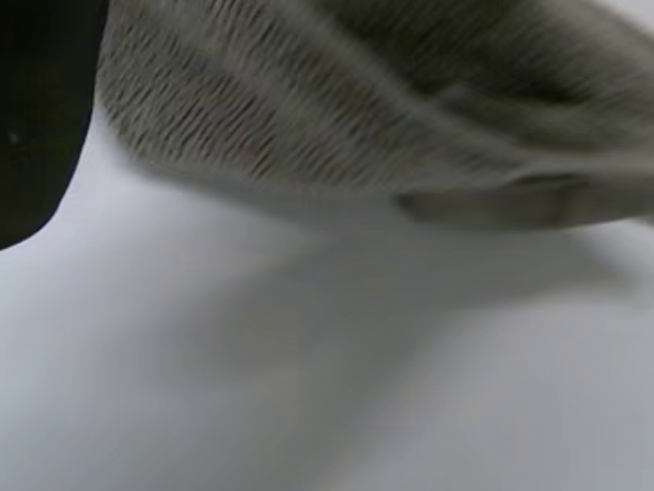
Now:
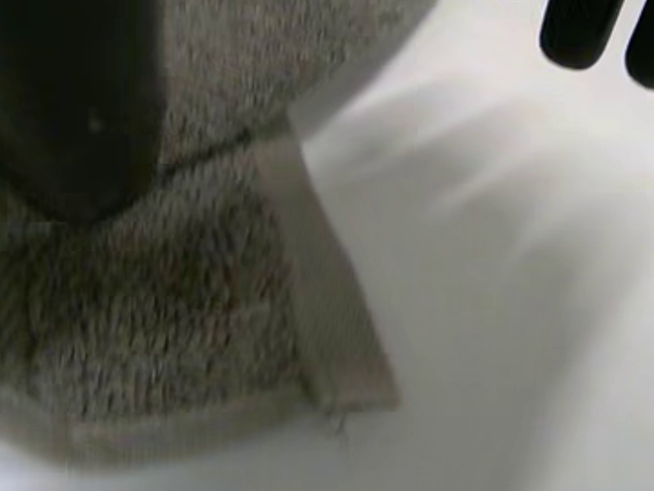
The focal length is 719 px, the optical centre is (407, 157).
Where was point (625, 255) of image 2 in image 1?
[597, 323]
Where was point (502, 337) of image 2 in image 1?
[460, 365]
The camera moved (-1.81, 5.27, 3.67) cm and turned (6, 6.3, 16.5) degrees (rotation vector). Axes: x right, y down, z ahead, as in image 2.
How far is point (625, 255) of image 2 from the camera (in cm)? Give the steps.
Same point in image 1: (597, 323)
Lens distortion: small
Without the rotation = (597, 323) rotated by (-6, -6.3, -16.5) degrees = (569, 348)
Parallax in y = 348 - 255 = 93 px
Pixels from centre = 348 - 157 = 191 px
Depth = (focal length · move down - pixels from centre · move ahead) / parallax = (719 · 5.27 - 191 · 3.67) / 93 = (3789.13 - 700.97) / 93 = 3088.16 / 93 = 33.2 cm
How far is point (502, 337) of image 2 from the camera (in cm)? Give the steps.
Same point in image 1: (460, 365)
Lens distortion: small
Without the rotation = (460, 365) rotated by (-6, -6.3, -16.5) degrees = (452, 434)
Parallax in y = 434 - 337 = 97 px
Pixels from centre = 434 - 157 = 277 px
Depth = (focal length · move down - pixels from centre · move ahead) / parallax = (719 · 5.27 - 277 · 3.67) / 97 = (3789.13 - 1016.59) / 97 = 2772.54 / 97 = 28.6 cm
